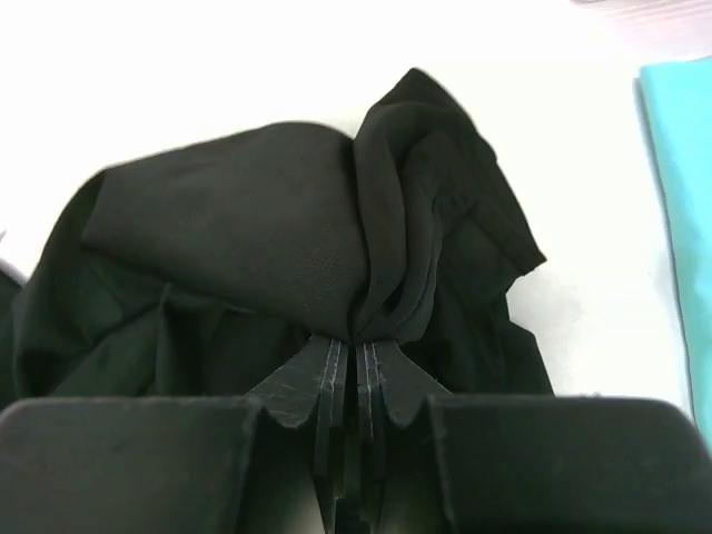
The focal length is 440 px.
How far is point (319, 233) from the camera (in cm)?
14.4
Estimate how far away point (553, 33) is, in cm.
26.9
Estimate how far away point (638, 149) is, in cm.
26.7
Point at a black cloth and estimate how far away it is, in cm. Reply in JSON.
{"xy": [196, 260], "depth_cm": 15.2}
